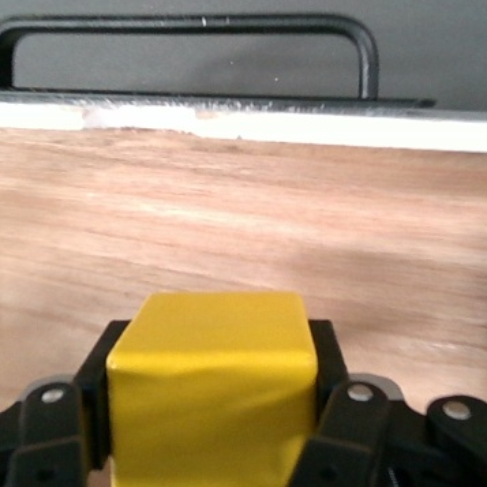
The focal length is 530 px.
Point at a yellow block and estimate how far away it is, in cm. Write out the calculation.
Position in the image: (210, 371)
Edges: (109, 392), (314, 392)
Size in the image = 314 - 109 = 205 px
True size: about 4.9 cm
Distance = focal length * true size / size in the image = 530 * 4.9 / 205 = 12.7 cm
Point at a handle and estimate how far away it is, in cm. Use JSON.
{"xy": [4, 36], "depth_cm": 21.7}
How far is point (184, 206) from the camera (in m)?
0.248
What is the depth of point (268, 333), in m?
0.140
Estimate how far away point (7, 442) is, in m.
0.106
